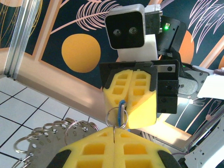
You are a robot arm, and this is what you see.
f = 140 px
- Give the fingertip-relative position of the blue key @ column 122, row 114, gripper frame. (in cm)
- Right 0.7 cm, up 0.3 cm, forward 1.9 cm.
